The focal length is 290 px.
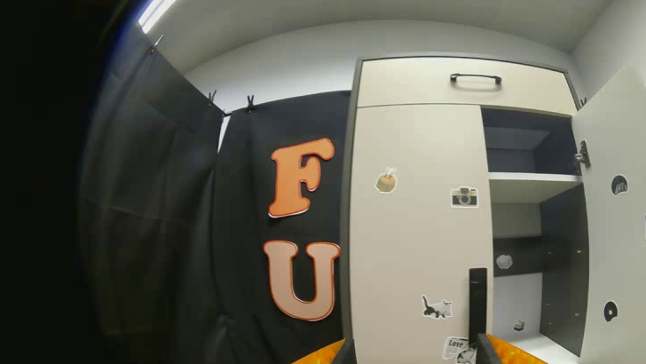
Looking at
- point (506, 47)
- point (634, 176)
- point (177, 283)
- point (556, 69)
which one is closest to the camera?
point (634, 176)

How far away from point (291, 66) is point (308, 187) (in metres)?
1.59

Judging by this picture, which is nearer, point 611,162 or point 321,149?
point 611,162

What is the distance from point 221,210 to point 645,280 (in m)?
1.37

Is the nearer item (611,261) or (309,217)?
(611,261)

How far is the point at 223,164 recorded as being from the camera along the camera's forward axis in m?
1.30

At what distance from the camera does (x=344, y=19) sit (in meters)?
2.22

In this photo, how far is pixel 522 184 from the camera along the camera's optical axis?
439 millimetres

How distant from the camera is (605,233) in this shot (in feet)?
0.94

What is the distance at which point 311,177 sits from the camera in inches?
43.26

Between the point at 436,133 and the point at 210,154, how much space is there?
44.43 inches

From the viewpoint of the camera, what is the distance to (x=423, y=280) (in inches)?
15.20

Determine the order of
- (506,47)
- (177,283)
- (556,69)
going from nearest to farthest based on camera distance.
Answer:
(556,69)
(177,283)
(506,47)

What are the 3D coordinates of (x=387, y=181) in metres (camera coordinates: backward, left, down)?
(-0.465, -0.107, -0.001)

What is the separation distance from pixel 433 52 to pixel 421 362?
2.287ft

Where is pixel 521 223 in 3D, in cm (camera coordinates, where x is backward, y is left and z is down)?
(-61.0, -52.2, 11.7)

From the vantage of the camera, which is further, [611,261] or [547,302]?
[547,302]

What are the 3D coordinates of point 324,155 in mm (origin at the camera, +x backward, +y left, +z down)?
(-1094, -2, -114)

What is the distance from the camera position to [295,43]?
2298 mm

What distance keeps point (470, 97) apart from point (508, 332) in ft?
2.25

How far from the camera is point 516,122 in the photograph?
48.1 cm

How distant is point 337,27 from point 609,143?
2.49 meters

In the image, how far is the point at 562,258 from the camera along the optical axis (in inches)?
17.51
